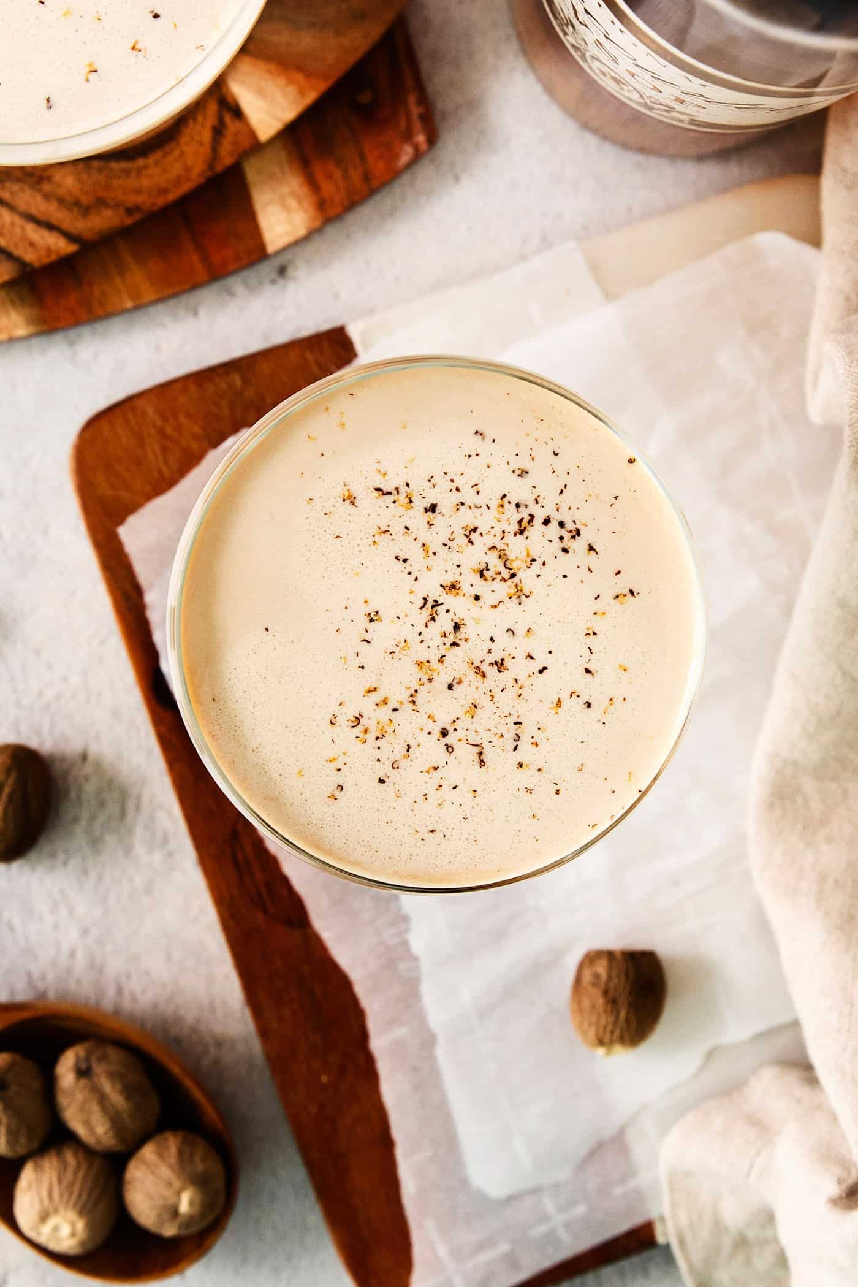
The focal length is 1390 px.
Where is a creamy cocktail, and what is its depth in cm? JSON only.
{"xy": [437, 626], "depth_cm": 24.6}
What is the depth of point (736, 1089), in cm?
28.9
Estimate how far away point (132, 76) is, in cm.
25.7
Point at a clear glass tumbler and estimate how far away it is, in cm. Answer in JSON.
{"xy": [283, 426], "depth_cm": 24.4}
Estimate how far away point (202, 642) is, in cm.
24.7
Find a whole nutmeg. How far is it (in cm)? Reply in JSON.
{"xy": [106, 1097], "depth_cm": 28.0}
